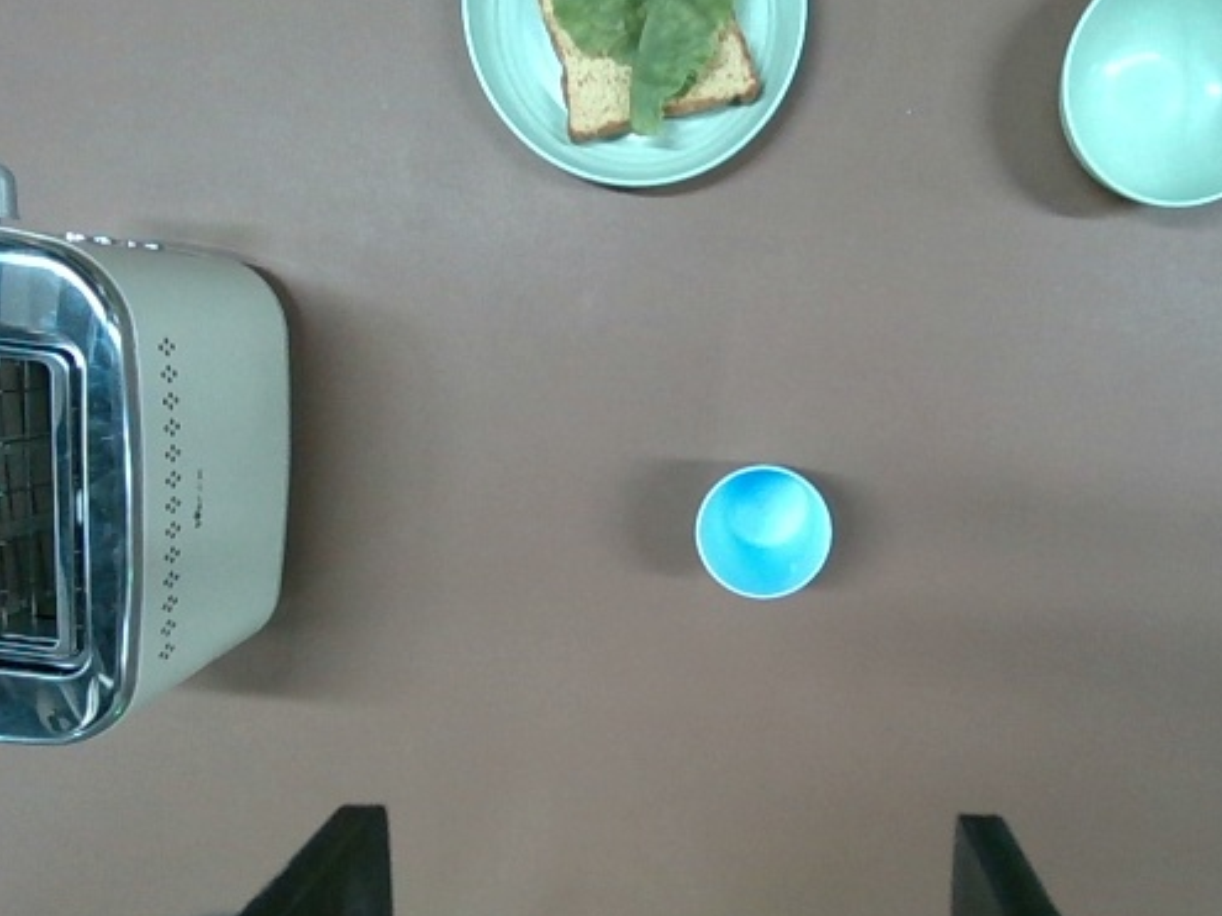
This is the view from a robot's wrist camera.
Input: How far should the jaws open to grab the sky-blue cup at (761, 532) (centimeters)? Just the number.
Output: 8.4
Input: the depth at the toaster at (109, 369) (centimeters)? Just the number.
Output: 44.1
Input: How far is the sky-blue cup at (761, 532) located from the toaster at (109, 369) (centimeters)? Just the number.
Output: 36.6
